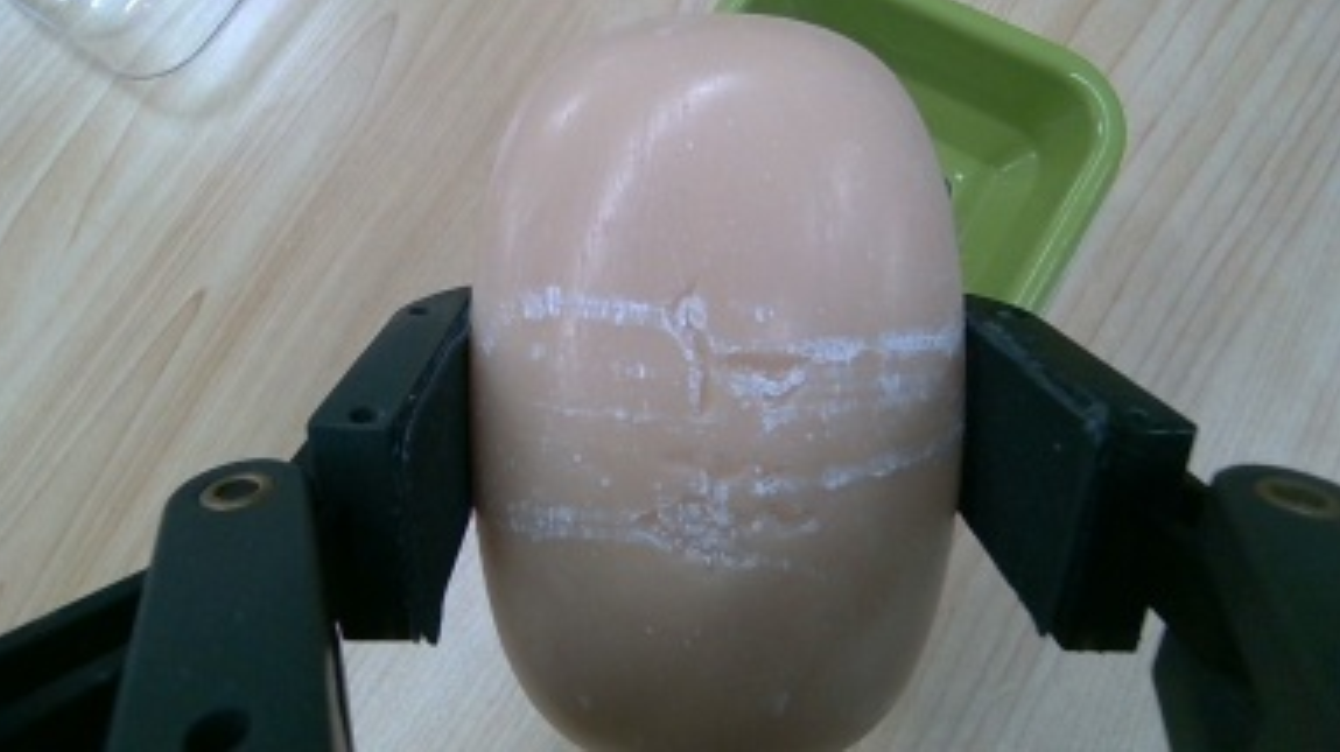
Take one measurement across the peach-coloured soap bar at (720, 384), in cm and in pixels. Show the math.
True size ≈ 5.1 cm
Edges: (474, 384), (960, 384)
Size in pixels = 960 − 474 = 486 px
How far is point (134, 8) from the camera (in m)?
0.247
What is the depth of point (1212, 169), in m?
0.189
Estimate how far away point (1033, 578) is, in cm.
7.5
